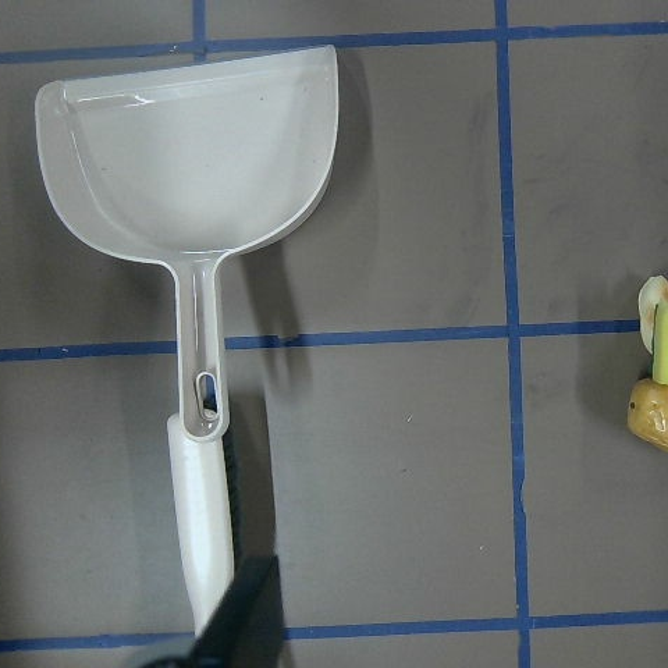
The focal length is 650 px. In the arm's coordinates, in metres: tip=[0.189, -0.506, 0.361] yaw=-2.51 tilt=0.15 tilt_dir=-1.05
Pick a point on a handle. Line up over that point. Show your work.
Handle: at (196, 462)
Going straight down, the gripper lands at: (440, 429)
Error right in the picture ≈ -0.176 m
Error up in the picture ≈ -0.014 m
Picture right, in the arm's axes = (cos(yaw), sin(yaw)) = (cos(-2.51), sin(-2.51)) = (-0.807, -0.590)
Picture up, in the arm's axes = (-sin(yaw), cos(yaw)) = (0.590, -0.807)
Move = error right · picture right + error up · picture up = -0.176 · (-0.807, -0.590) + (-0.014) · (0.590, -0.807) = (0.134, 0.115) m
Goal = tip + move = (0.189, -0.506) + (0.134, 0.115) = (0.323, -0.391) m
Distance to move = √(0.134² + 0.115²) = 0.177 m
Lined up already (within 0.02 m)? 0.177 ≥ 0.02, so no
